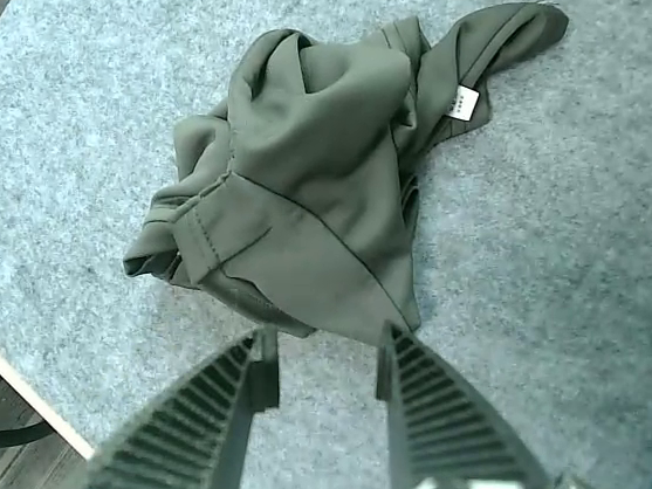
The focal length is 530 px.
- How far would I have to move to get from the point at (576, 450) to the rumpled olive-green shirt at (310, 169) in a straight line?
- Roughly 183 mm
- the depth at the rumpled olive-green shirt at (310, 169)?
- Roughly 228 mm
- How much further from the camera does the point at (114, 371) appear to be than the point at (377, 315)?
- Roughly 44 mm
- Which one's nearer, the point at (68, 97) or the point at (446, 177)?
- The point at (446, 177)
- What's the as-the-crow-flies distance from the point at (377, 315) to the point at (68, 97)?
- Roughly 231 mm
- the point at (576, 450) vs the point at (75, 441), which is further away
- The point at (75, 441)
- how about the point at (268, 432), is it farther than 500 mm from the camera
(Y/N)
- N
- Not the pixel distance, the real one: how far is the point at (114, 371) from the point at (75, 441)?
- Roughly 45 mm
